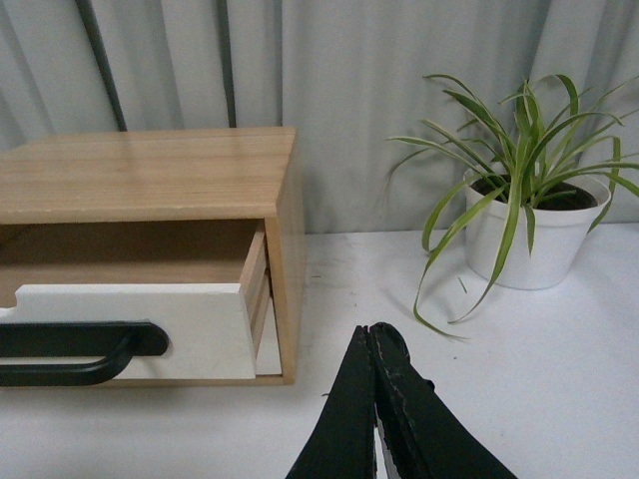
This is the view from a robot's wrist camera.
### In this picture, how far from the camera is the spot at (565,415)? Roughly is fine.
It's roughly 383 millimeters from the lens.

### dist the spot at (197,163) to the spot at (483,356)? Roughly is fine.
Around 379 millimeters.

### Which sits in front relative to the camera, the spot at (483,356) or the spot at (310,198)?
The spot at (483,356) sits closer.

### Identify whichever of the spot at (197,163) and the spot at (494,239) lies farther from the camera.
The spot at (494,239) is more distant.

